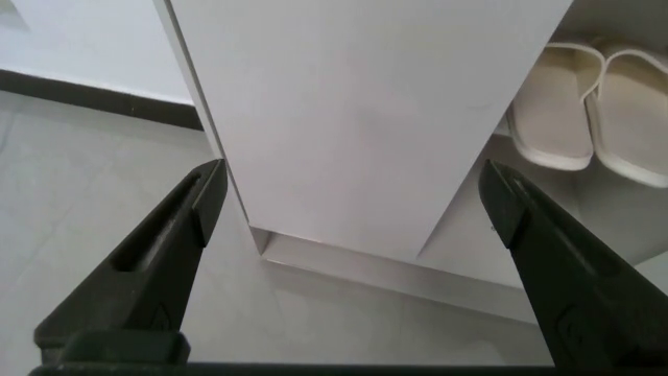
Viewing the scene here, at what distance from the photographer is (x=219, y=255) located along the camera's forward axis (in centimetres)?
67.2

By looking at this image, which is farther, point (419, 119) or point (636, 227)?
point (636, 227)

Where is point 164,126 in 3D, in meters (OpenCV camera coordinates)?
(-0.406, -0.143, 0.818)

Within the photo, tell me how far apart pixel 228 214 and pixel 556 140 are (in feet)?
1.918

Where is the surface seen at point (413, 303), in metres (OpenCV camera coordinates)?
(0.151, 0.219, 0.635)

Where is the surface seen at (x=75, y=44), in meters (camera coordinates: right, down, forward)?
(-0.521, -0.287, 0.684)

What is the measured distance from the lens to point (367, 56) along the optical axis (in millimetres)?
255

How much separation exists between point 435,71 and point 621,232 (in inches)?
15.67

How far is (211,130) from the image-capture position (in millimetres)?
358

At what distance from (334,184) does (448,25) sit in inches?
8.50

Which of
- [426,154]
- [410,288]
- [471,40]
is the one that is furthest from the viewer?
[410,288]

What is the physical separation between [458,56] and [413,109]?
0.057 m

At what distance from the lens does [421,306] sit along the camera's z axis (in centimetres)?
63.4

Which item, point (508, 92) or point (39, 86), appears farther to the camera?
point (39, 86)

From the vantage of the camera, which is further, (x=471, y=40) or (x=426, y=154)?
(x=426, y=154)

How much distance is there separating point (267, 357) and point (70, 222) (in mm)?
503

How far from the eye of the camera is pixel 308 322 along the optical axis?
0.614 meters

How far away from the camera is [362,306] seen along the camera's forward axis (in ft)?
2.064

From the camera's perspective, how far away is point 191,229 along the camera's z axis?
0.330ft

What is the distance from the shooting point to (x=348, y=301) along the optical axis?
0.634 m

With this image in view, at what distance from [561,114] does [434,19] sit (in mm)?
240

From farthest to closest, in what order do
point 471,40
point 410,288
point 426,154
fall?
point 410,288
point 426,154
point 471,40

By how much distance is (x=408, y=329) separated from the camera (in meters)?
0.611
